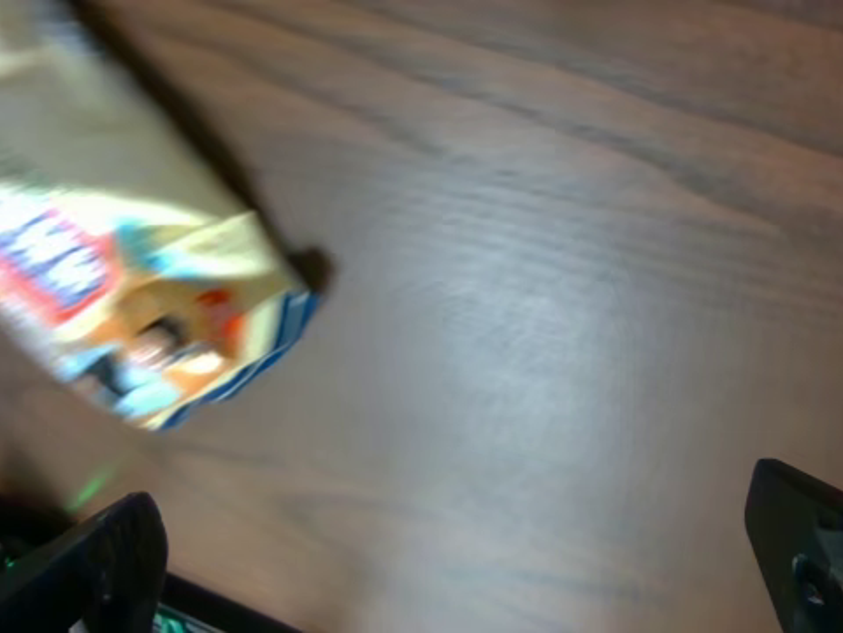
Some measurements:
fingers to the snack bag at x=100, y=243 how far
16.8 cm
